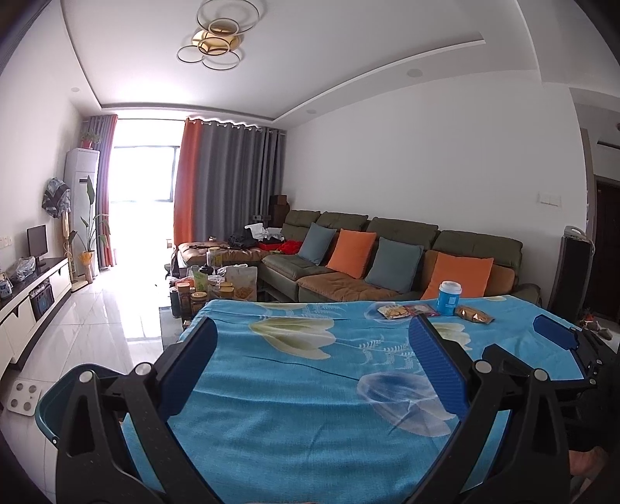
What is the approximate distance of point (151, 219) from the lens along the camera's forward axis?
3.140 meters

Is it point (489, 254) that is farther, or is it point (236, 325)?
point (489, 254)

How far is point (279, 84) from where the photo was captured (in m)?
2.353

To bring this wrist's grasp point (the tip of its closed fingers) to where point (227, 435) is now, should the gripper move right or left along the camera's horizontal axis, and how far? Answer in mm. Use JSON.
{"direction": "left", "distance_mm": 84}

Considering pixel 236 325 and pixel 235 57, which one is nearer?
pixel 236 325

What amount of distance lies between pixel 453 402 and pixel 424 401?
9.15 inches

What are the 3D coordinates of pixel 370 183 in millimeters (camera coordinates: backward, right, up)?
(-2488, 633, 732)

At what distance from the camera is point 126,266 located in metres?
2.867

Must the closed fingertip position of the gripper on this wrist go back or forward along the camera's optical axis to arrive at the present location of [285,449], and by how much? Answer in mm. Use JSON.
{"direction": "forward", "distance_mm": 36}

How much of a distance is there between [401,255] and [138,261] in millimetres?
3716

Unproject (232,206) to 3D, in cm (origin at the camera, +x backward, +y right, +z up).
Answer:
(-368.9, -130.9, 71.2)

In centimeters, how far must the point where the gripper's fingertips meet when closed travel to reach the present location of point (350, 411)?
18.0

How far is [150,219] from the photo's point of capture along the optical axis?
3.135 m

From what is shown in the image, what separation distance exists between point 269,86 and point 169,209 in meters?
2.395

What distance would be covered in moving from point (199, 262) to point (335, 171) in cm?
196.8

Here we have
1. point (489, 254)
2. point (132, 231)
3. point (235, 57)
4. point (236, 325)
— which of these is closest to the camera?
point (236, 325)

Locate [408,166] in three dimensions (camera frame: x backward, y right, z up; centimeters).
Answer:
(-207.6, 92.7, 81.3)

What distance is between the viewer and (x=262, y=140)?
377.2 centimetres

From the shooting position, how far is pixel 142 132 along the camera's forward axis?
106.38 inches

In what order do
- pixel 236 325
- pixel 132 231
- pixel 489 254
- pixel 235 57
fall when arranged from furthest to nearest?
pixel 132 231 > pixel 235 57 > pixel 489 254 > pixel 236 325

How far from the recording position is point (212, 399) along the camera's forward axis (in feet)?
0.711

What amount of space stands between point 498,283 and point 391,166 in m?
1.574

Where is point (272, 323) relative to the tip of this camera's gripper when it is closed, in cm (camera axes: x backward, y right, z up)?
(-30.1, -7.6, -10.4)

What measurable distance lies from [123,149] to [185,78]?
1.706m

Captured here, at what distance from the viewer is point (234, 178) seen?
3.626 m

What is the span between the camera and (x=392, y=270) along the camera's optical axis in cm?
171.2

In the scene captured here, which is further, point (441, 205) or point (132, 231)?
point (132, 231)
